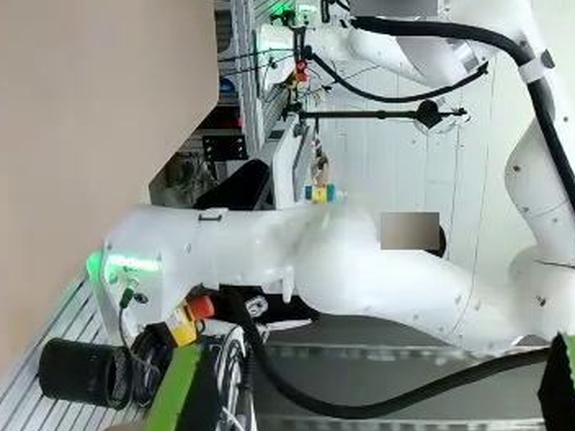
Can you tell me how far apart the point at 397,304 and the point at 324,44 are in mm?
1219

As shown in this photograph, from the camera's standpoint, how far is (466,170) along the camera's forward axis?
356.2 centimetres

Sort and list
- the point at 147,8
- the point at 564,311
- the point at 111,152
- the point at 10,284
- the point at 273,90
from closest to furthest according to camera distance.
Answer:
the point at 10,284
the point at 111,152
the point at 147,8
the point at 564,311
the point at 273,90

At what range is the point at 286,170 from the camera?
2253mm

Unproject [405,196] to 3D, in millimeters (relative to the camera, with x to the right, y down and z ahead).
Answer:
(757, -118, 3730)

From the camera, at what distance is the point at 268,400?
3.135 meters

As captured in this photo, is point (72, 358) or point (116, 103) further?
point (72, 358)

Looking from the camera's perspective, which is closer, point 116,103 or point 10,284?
point 10,284

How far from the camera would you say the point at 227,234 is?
2.699 ft

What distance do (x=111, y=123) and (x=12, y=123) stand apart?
173 mm

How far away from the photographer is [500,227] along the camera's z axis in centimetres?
371.6

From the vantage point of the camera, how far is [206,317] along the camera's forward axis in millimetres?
1026

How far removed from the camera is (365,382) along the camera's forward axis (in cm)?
328.6

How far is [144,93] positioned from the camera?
64.6cm

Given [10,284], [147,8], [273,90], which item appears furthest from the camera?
[273,90]

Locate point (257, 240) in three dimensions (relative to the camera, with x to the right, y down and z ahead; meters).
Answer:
(-0.042, 0.035, 0.817)

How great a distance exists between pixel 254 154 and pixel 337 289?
132.4 centimetres

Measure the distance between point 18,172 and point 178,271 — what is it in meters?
0.434

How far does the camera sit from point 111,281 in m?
0.828

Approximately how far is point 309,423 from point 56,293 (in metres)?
2.729

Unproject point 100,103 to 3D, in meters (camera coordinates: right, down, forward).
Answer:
(-0.180, -0.105, 0.541)

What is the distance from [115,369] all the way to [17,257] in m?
0.323

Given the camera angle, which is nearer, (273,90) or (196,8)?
(196,8)
